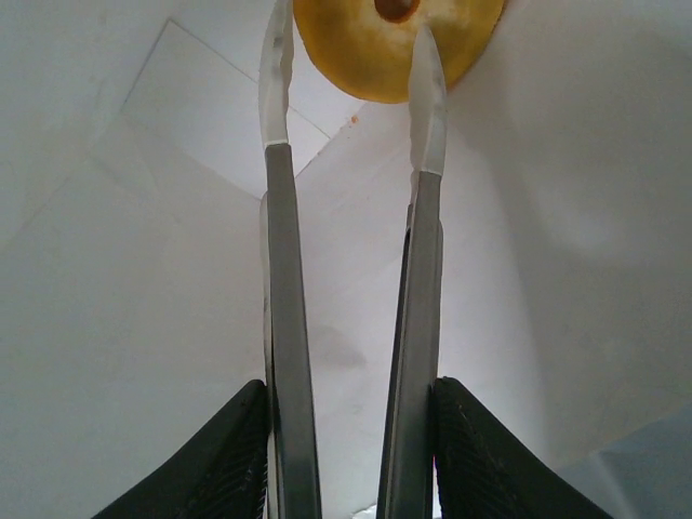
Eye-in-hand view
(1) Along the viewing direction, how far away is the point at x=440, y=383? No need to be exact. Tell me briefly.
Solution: The point at x=440, y=383 has a depth from the camera of 9 centimetres.
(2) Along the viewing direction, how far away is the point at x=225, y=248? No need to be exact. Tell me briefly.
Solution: The point at x=225, y=248 has a depth from the camera of 34 centimetres.
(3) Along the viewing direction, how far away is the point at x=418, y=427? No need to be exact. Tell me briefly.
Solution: The point at x=418, y=427 has a depth from the camera of 9 centimetres.
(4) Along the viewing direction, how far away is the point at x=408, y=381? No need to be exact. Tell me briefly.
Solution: The point at x=408, y=381 has a depth from the camera of 9 centimetres.
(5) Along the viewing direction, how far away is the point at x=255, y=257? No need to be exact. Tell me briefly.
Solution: The point at x=255, y=257 has a depth from the camera of 31 centimetres.
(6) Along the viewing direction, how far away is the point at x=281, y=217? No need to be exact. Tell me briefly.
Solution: The point at x=281, y=217 has a depth from the camera of 10 centimetres.
